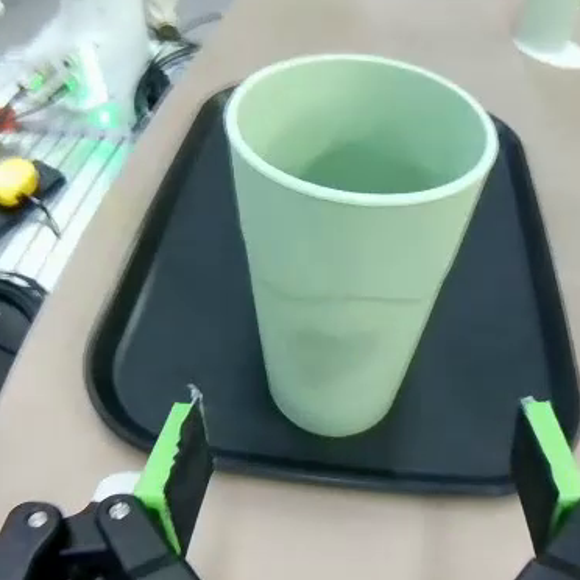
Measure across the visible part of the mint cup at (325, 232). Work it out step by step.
Actual span ≈ 7.4 cm
Endpoints: (235, 195), (441, 281)
Span in the image = √((441 − 235)² + (281 − 195)²) = 223 px
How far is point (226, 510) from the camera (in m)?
0.24
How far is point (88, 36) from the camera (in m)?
0.63
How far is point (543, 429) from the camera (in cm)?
11.4
